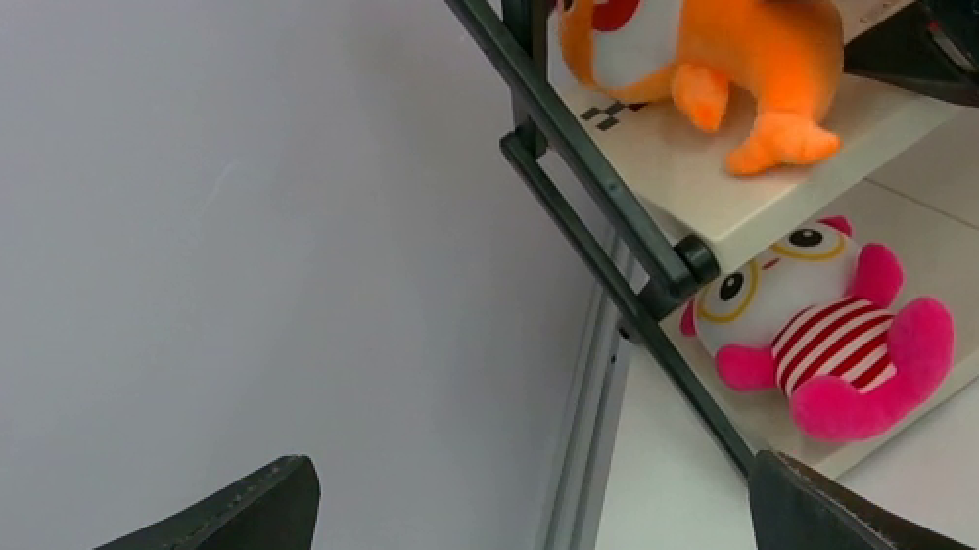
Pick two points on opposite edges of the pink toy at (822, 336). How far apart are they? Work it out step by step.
True size ≈ 11.5 cm
Edge pixels: (768, 388), (899, 265)
Size in the image = √((899 - 768)² + (388 - 265)²) = 180 px
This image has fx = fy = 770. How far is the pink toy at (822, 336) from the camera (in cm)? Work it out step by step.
Depth = focal length · true size / size in the image = 770 · 11.5 / 180 = 49.2 cm
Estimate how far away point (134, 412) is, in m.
0.361
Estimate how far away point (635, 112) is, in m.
0.486
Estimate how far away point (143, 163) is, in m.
0.380
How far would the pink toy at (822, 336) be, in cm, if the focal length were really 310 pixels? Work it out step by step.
Depth = focal length · true size / size in the image = 310 · 11.5 / 180 = 19.8 cm
